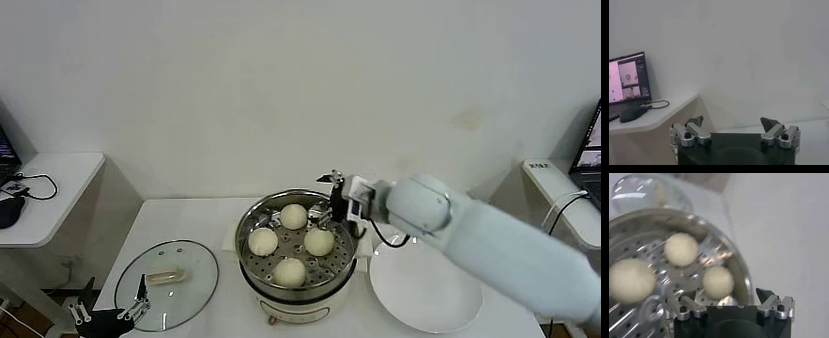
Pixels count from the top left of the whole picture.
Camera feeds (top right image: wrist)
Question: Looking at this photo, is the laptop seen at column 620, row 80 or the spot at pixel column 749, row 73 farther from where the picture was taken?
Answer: laptop seen at column 620, row 80

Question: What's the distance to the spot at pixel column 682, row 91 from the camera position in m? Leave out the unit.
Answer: 0.768

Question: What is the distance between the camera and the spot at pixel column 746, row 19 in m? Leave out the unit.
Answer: 0.631

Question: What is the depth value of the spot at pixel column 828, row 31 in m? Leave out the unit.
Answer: 0.553

